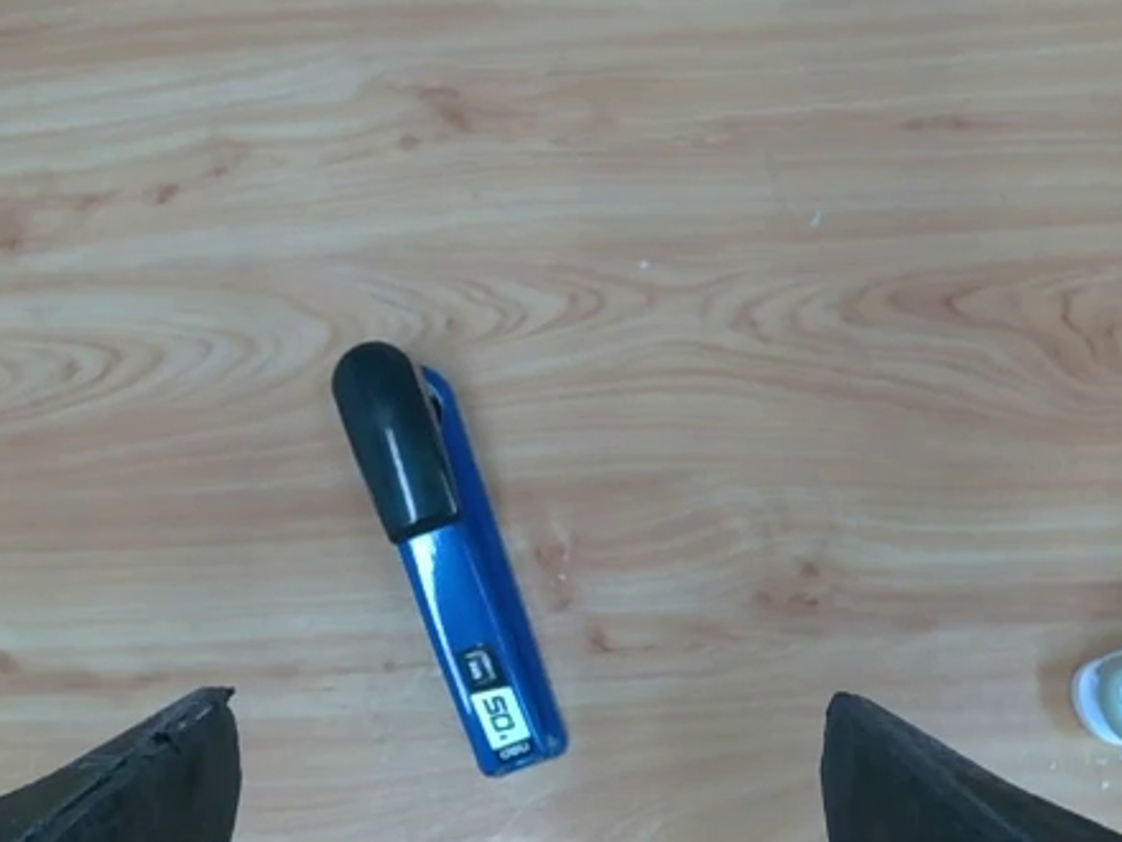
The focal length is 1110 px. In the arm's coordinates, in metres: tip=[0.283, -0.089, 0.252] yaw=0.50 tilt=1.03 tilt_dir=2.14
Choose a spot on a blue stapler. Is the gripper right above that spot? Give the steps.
Blue stapler: pixel (393, 394)
Spot straight below the gripper: (600, 725)
Error right in the image: about -0.062 m
Error up in the image: about 0.101 m
Image right, in the arm's axes = (cos(yaw), sin(yaw)) = (cos(0.50), sin(0.50)) = (0.878, 0.479)
Image up, in the arm's axes = (-sin(yaw), cos(yaw)) = (-0.479, 0.878)
Move = error right * image right + error up * image up = -0.062 * (0.878, 0.479) + 0.101 * (-0.479, 0.878) = (-0.103, 0.059) m
Goal = tip + move = (0.283, -0.089) + (-0.103, 0.059) = (0.180, -0.030) m
Length of the move = sqrt((-0.103)^2 + 0.059^2) = 0.119 m
Lined up (within 0.02 m)? 0.119 >= 0.02, so no
